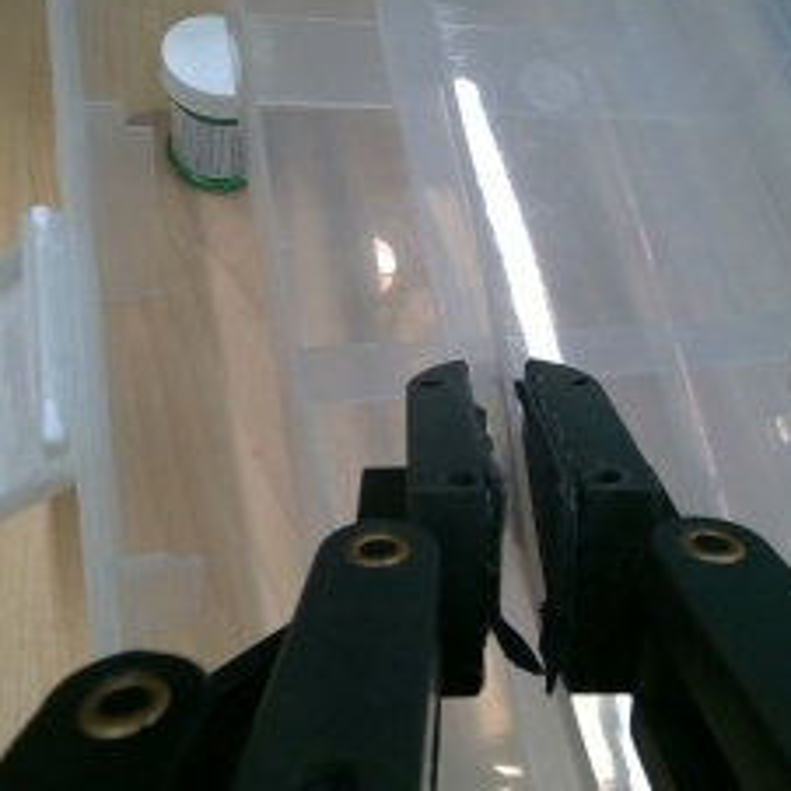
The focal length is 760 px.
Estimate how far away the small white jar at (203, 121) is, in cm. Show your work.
Real size ≈ 6.4 cm
Edge pixels: (195, 20), (209, 187)
Size in the image = √((209 − 195)² + (187 − 20)²) = 168 px
Depth = focal length × real size / size in the image = 760 × 6.4 / 168 = 29.0 cm
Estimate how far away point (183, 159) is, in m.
0.312
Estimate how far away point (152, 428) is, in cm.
26.9
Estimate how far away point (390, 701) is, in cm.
5.4
